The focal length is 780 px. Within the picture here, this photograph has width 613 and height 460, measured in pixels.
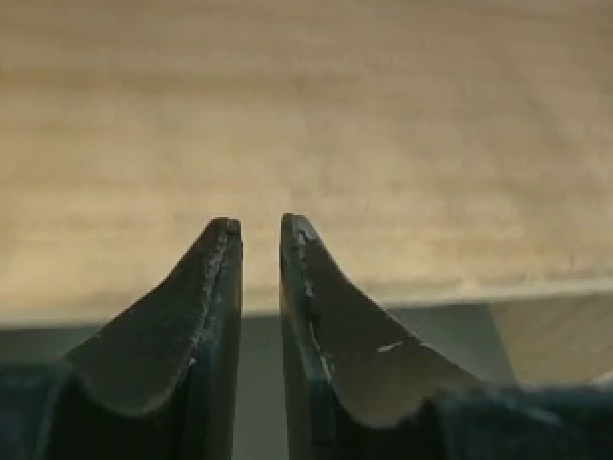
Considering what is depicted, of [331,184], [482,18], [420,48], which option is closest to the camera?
[331,184]

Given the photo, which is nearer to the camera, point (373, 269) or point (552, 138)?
point (373, 269)

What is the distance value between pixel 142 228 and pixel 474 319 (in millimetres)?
367

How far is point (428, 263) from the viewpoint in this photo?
0.971ft

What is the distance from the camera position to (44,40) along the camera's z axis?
0.917ft

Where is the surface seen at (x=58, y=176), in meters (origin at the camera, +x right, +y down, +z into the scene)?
(-0.083, -0.018, 0.254)

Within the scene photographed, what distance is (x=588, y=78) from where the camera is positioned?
402 millimetres

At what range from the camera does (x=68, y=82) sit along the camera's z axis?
27.5cm

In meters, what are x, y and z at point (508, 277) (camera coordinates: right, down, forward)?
(0.077, 0.018, 0.309)

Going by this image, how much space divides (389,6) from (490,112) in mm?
71

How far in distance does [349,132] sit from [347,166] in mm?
18

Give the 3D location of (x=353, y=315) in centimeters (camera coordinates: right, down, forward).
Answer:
(0.6, 1.0, 9.7)

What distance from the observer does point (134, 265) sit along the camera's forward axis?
9.82 inches

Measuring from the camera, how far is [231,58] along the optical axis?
1.023 ft

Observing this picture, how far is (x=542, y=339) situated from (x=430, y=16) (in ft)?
0.84

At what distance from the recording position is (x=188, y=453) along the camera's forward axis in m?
0.07

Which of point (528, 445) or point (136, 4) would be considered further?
point (136, 4)

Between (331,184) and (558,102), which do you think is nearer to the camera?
(331,184)

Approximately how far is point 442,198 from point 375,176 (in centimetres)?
3.0

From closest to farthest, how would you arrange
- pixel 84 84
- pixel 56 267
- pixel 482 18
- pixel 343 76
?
pixel 56 267, pixel 84 84, pixel 343 76, pixel 482 18

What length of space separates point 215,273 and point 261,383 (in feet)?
1.25

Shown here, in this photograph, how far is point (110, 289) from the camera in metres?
0.24

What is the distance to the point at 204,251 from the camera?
123mm
